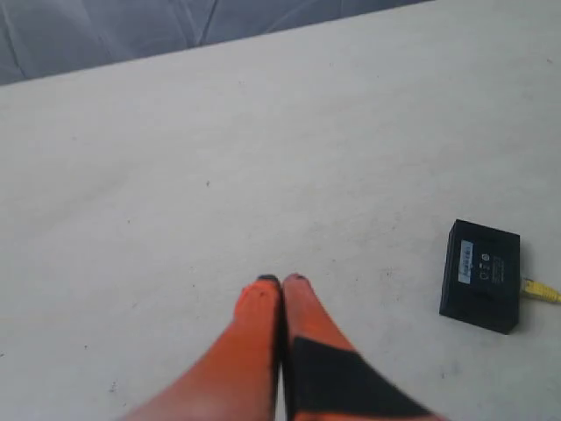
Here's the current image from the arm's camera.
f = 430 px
Can you tell how far the spot at pixel (242, 376) is from the camera? Measure in cm. No need to be exact. Write numbers in words.
Answer:
Seven centimetres
Is the spot at pixel (291, 213) less than 100 centimetres from the camera?
Answer:
Yes
How much distance separates the camera from the spot at pixel (118, 342)? Measure in cm. No need to be exact. Write numbers in words.
Answer:
Thirty-five centimetres
What distance is the spot at pixel (335, 180) from the camera at? Measure in cm. No need to be exact. Write numbers in words.
Answer:
Forty-five centimetres
The spot at pixel (344, 162) — depth? Measure in cm. No need to be exact. Write numbers in words.
Answer:
Forty-six centimetres
Let me know the depth of the spot at pixel (77, 146). Measure in cm. No need to be exact. Write numbers in words.
Answer:
Forty-eight centimetres
Range to the spot at pixel (117, 310)? Measure in cm. No need to be exact. Write numbers in words.
Answer:
Thirty-six centimetres
From the spot at pixel (118, 342), how far is the spot at pixel (344, 162)? Measure in cm. No need to be exact. Write numbers in words.
Answer:
Twenty-eight centimetres
